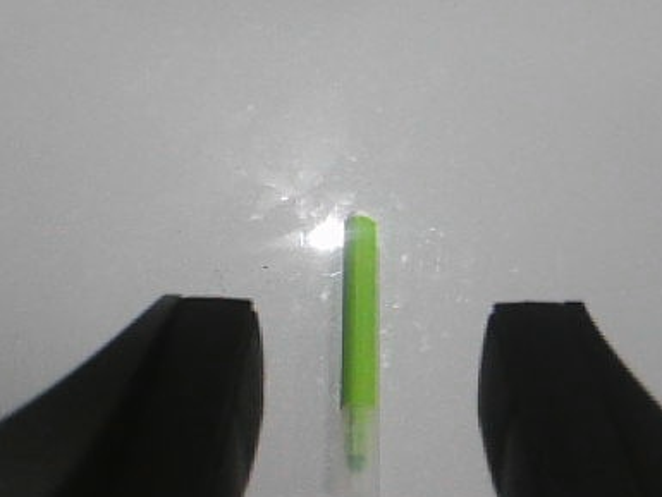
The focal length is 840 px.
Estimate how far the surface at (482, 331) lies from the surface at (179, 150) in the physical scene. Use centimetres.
The distance is about 18.8 cm.
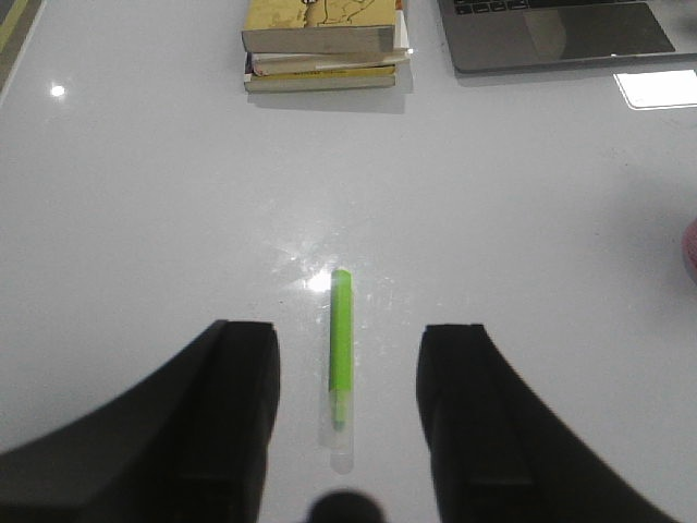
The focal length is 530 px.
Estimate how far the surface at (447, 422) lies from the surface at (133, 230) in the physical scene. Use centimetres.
The distance is about 42.5 cm.
